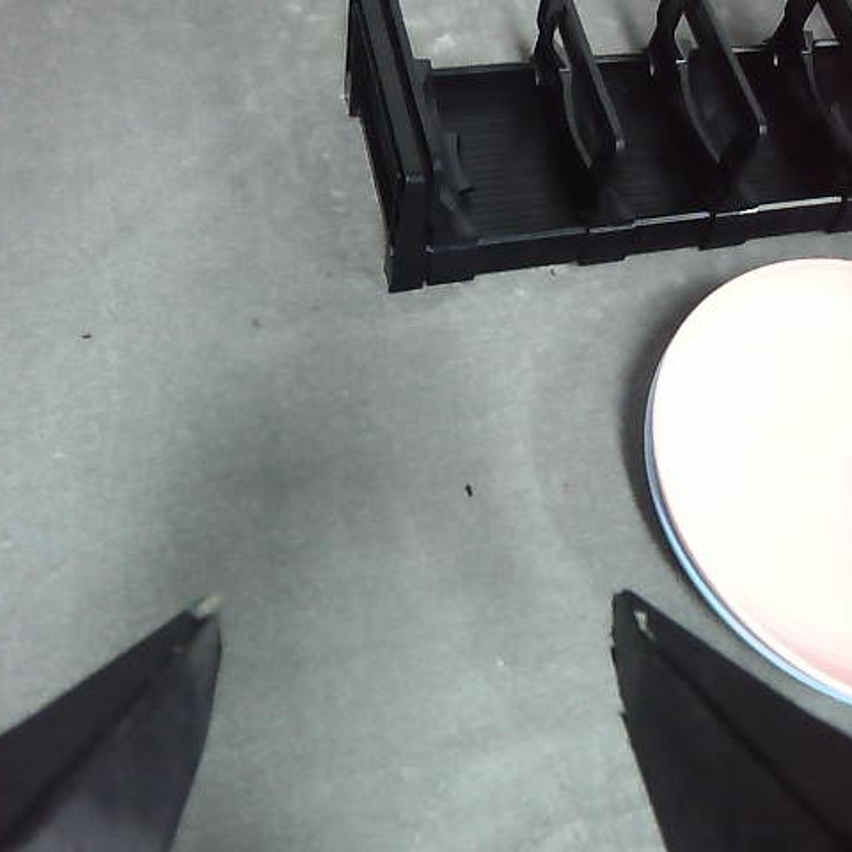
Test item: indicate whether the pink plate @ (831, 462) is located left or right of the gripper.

right

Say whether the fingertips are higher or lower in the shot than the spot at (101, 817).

higher

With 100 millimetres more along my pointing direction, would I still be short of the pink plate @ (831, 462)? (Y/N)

Y

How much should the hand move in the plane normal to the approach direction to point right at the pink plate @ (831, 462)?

184 millimetres right, 71 millimetres down

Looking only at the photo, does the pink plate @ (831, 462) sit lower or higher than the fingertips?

higher

